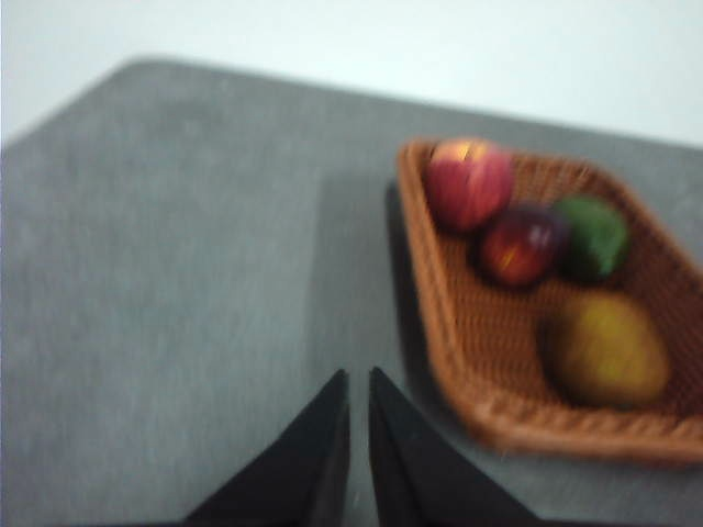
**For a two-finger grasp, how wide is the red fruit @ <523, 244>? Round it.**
6 centimetres

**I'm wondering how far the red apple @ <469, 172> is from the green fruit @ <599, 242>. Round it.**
10 centimetres

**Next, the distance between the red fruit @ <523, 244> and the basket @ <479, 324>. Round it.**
6 centimetres

